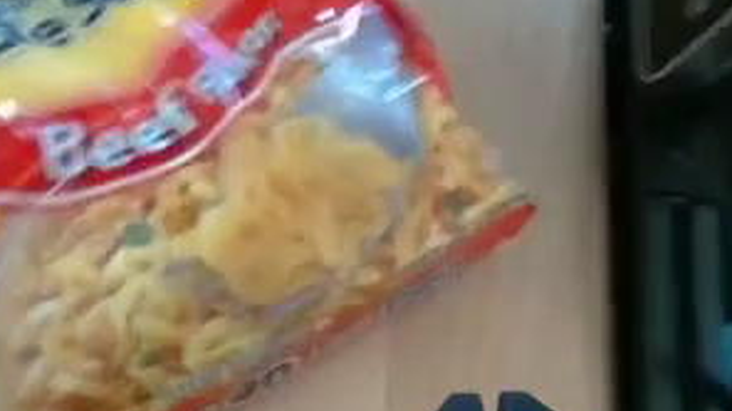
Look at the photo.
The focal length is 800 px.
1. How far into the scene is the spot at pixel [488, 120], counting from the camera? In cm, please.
19.5
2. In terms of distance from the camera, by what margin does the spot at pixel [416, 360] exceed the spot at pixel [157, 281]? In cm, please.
3.5
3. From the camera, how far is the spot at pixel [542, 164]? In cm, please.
19.3
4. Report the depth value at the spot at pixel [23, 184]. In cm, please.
13.2
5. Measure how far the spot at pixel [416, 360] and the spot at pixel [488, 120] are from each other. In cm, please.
6.3
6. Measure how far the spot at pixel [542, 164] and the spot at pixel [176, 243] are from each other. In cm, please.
9.5
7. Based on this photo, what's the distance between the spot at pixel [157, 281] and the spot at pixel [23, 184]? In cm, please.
2.6
